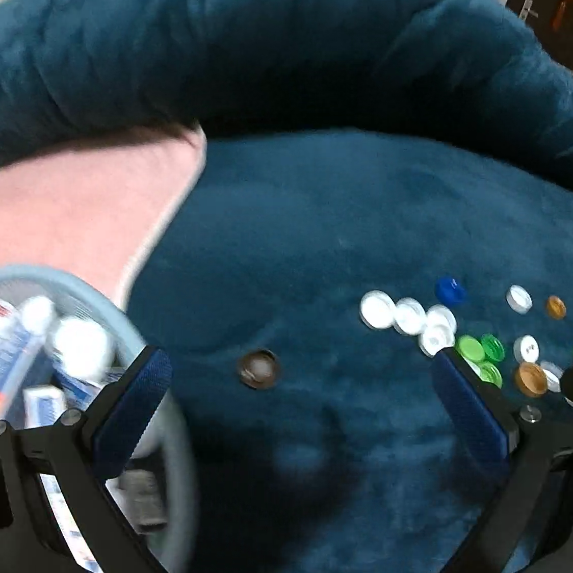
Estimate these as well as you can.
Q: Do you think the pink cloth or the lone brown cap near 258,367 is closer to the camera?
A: lone brown cap
